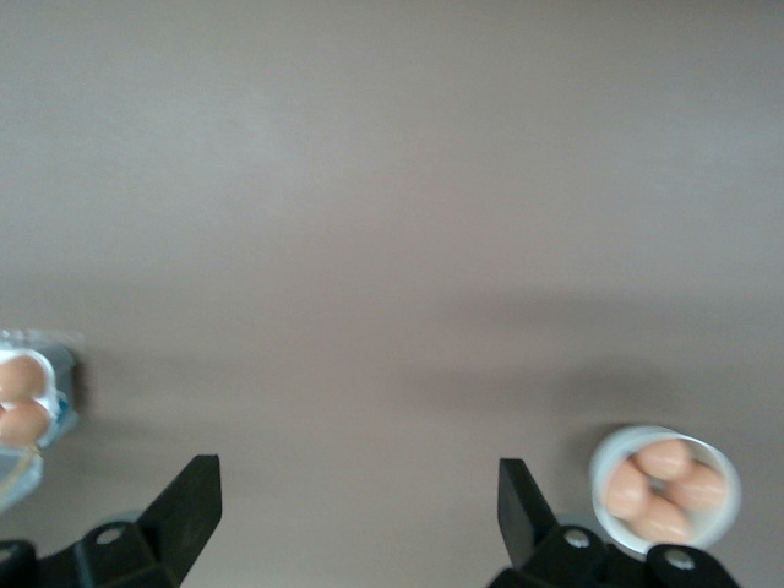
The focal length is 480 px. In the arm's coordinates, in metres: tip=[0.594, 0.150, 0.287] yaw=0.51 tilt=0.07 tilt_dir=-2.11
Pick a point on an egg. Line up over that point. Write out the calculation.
Egg: at (665, 459)
Spot straight below the gripper: (398, 313)
Gap right in the image ≈ 0.233 m
Gap up in the image ≈ -0.121 m
Image right, in the arm's axes = (cos(yaw), sin(yaw)) = (cos(0.51), sin(0.51)) = (0.873, 0.488)
Image up, in the arm's axes = (-sin(yaw), cos(yaw)) = (-0.488, 0.873)
Move = gap right * image right + gap up * image up = 0.233 * (0.873, 0.488) + (-0.121) * (-0.488, 0.873) = (0.262, 0.008) m
Target = tip + move = (0.594, 0.150) + (0.262, 0.008) = (0.856, 0.158) m
Length of the move = sqrt(0.262^2 + 0.008^2) = 0.262 m
Already lined up (within 0.02 m)? 0.262 >= 0.02, so no
